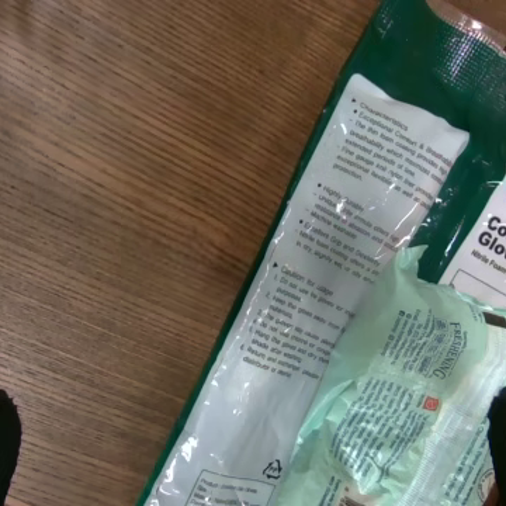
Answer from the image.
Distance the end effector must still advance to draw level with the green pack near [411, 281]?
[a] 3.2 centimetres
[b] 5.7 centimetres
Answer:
b
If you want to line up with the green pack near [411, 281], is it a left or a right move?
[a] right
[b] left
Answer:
a
